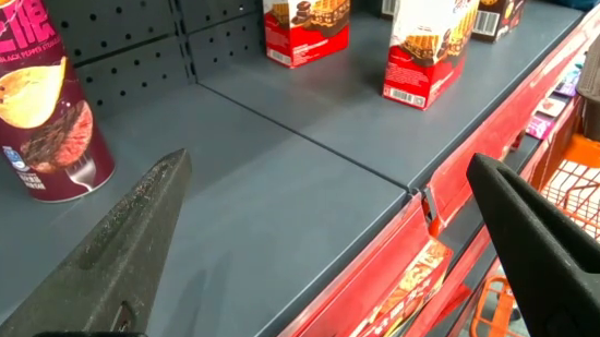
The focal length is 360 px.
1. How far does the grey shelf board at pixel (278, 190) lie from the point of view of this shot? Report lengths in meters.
Somewhere near 0.294 m.
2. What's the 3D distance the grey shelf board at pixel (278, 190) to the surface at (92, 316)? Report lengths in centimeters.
22.9 cm
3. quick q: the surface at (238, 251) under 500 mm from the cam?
Yes.
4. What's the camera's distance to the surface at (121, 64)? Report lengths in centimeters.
Depth: 38.1 cm.
